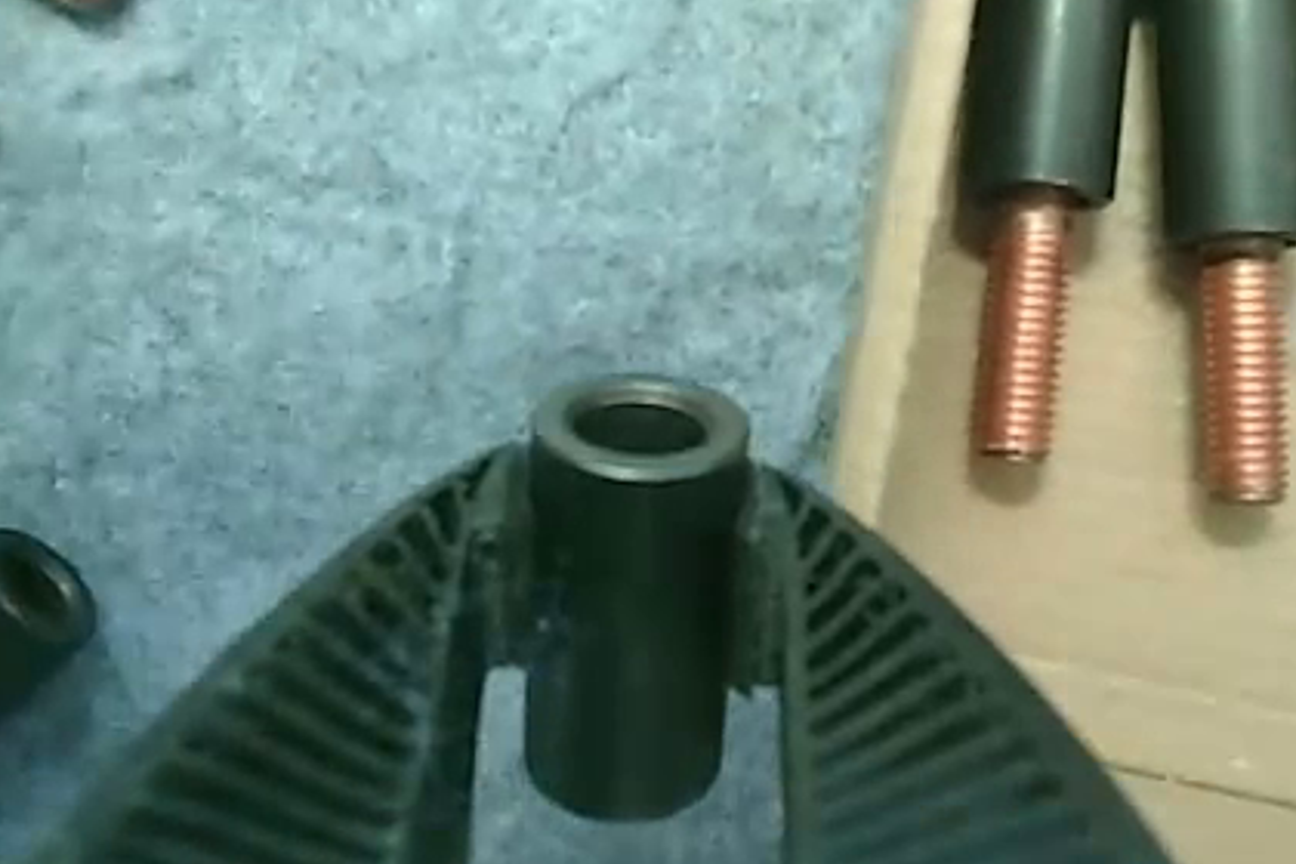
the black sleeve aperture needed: 0.018 meters
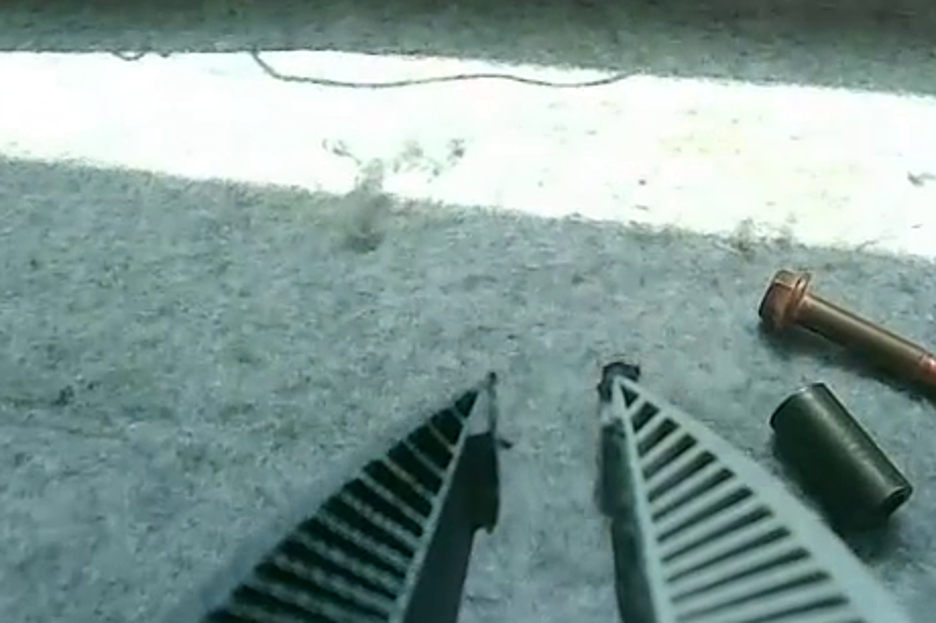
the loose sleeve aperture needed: 0.021 meters
